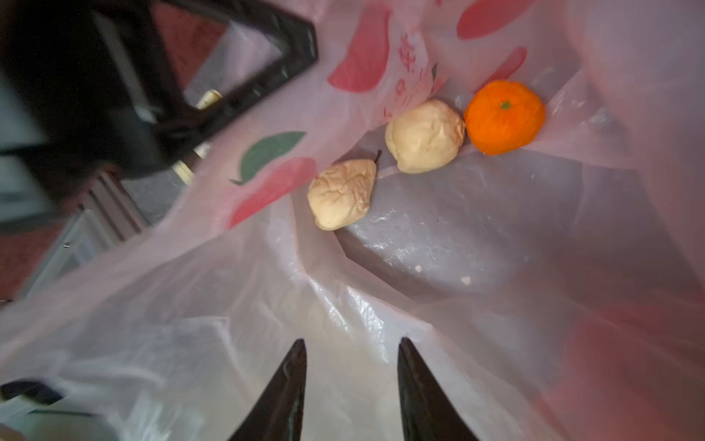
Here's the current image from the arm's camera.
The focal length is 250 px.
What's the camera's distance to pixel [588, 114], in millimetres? About 249mm from the camera.
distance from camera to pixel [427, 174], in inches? Maybe 11.1in.
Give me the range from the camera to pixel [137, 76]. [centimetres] Maybe 7.9cm.
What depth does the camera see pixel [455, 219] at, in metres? Looks like 0.267m.
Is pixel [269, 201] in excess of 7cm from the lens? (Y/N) Y.
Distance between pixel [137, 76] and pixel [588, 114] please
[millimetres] My estimate is 356mm.
